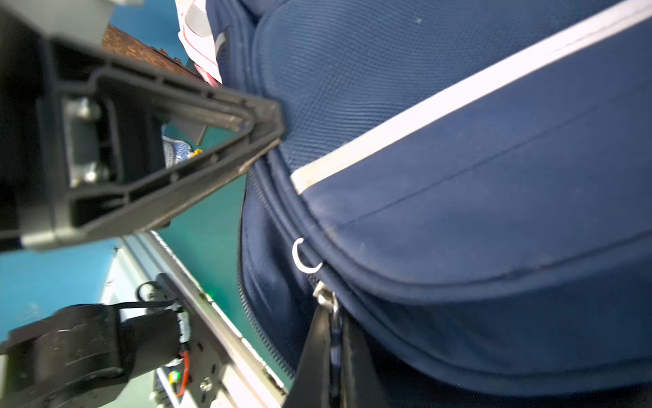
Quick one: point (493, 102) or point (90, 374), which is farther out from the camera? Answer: point (90, 374)
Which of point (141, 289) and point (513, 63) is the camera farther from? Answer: point (141, 289)
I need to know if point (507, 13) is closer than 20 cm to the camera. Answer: Yes
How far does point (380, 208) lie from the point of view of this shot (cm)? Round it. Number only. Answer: 8
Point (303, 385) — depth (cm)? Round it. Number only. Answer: 6
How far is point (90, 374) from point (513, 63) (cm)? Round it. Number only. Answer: 38
